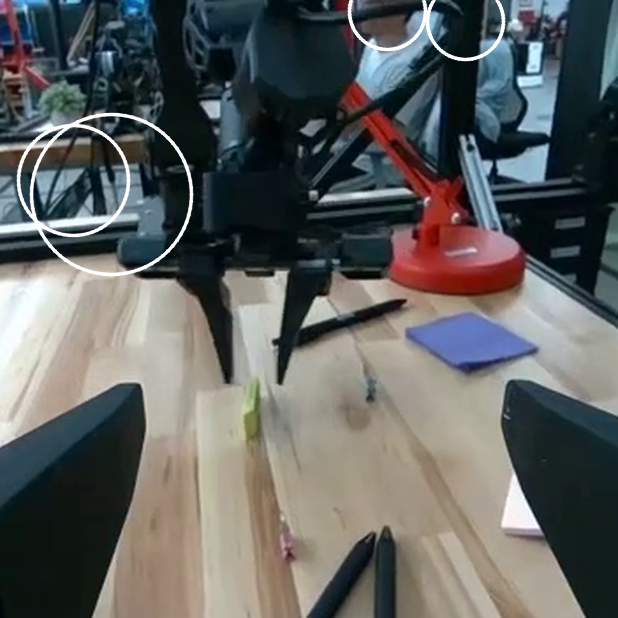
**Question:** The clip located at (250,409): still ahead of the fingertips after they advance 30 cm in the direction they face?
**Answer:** no

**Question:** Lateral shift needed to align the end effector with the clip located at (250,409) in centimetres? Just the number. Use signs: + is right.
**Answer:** -3.2

